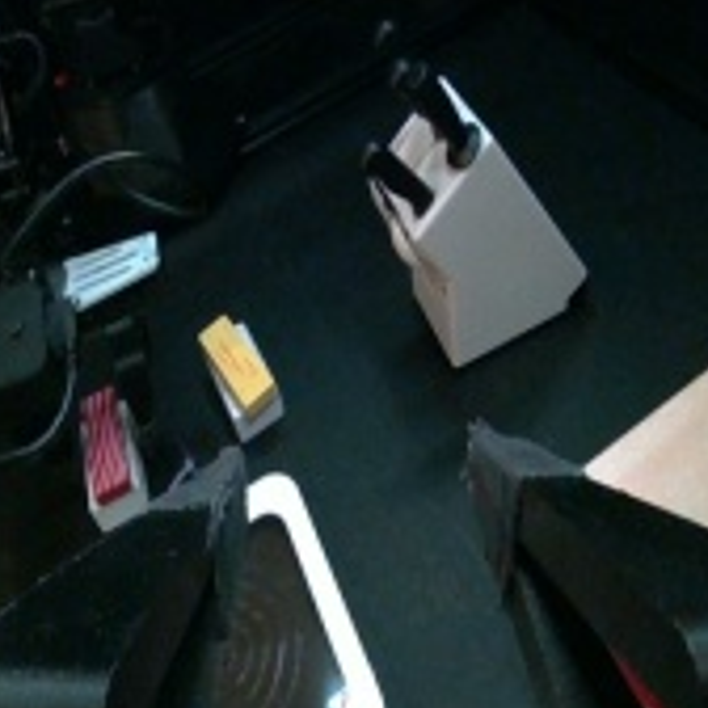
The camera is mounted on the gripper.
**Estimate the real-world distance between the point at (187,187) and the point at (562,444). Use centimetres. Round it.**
38 centimetres

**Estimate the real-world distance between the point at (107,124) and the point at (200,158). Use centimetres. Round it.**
10 centimetres

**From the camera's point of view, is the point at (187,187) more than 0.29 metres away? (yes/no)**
yes

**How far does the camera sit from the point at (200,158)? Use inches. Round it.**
25 inches

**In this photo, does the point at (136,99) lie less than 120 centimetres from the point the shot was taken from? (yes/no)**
yes

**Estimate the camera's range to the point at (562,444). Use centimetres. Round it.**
43 centimetres

